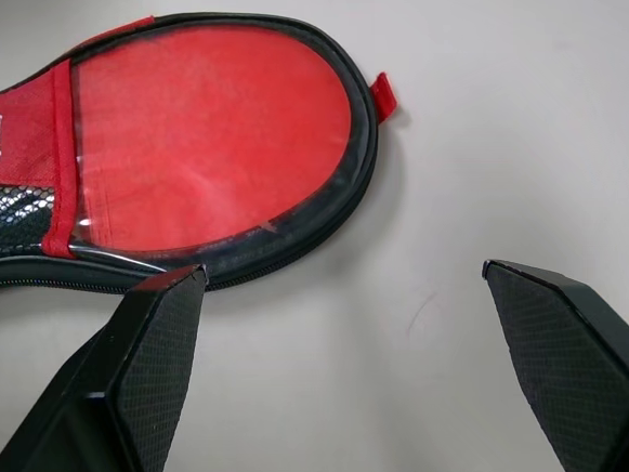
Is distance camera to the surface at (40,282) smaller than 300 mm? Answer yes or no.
yes
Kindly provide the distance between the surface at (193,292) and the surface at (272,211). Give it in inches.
4.0 in
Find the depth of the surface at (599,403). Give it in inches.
2.6 in
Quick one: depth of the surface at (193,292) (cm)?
9.2 cm
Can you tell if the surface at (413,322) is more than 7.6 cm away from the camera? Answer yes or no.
yes
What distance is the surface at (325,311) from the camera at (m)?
0.180 m
